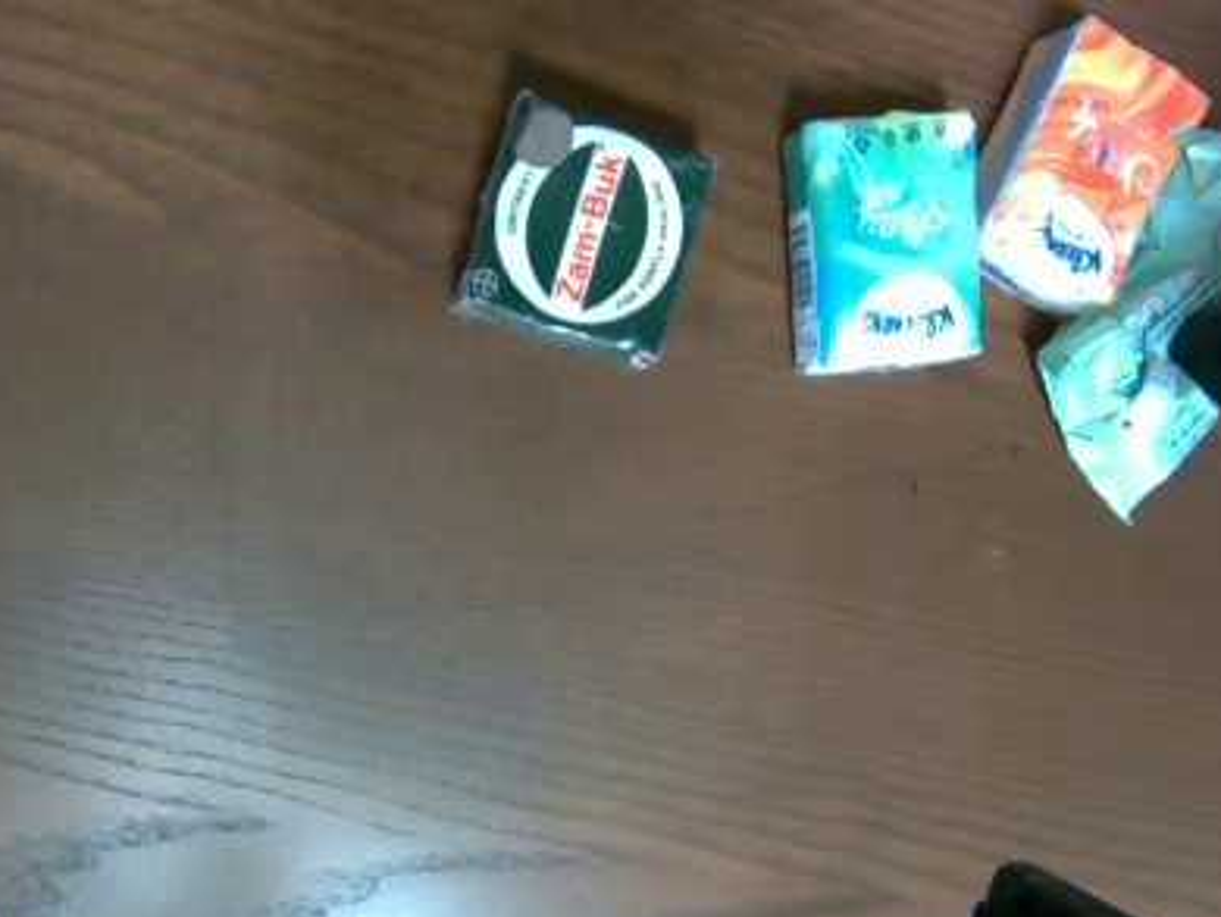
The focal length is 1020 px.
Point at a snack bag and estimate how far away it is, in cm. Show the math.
Position in the image: (1103, 104)
Endpoints: (996, 127), (1151, 202)
Apparent size = sqrt((1151 - 996)**2 + (202 - 127)**2) = 172 px
Actual size ~ 5.3 cm
Distance from the camera = focal length * actual size / apparent size = 1020 * 5.3 / 172 = 31.4 cm
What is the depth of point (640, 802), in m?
0.347
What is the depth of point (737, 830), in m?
0.353
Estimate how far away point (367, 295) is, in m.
0.313
